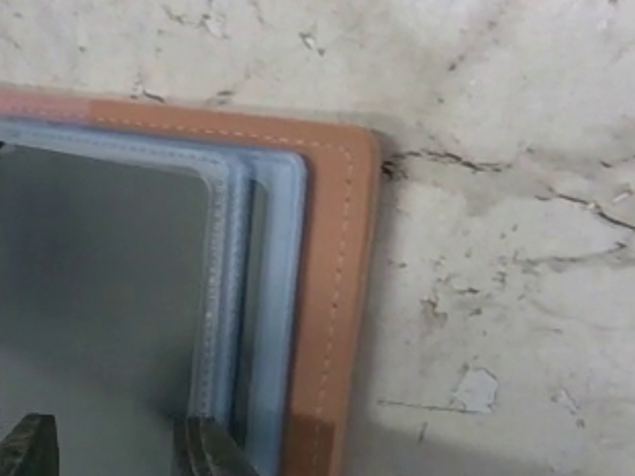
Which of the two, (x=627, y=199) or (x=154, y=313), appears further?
(x=154, y=313)

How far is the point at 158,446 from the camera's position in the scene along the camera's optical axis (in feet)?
0.541

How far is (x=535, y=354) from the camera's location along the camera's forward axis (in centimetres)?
14.7

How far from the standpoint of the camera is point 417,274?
0.152 m

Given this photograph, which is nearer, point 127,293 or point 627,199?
point 627,199

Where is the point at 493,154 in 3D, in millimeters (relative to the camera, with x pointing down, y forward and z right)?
(-13, 145, 26)

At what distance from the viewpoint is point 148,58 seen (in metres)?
0.166

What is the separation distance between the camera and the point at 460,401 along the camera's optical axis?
0.153 meters

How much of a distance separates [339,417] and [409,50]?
0.203ft

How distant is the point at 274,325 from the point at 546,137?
0.170 feet

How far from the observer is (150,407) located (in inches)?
6.45

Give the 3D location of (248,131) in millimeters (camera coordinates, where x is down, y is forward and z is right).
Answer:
(-18, 156, -12)

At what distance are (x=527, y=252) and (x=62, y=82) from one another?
0.307 ft

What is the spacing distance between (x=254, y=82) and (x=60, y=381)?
0.069m

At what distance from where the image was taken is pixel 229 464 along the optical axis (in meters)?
0.113

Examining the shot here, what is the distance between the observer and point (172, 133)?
0.160 meters

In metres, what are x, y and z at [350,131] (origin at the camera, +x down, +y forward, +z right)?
(-0.017, 0.147, 0.005)

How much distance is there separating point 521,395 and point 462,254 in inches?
0.97

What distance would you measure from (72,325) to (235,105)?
0.053 m

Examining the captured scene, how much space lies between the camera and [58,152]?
16.2 centimetres
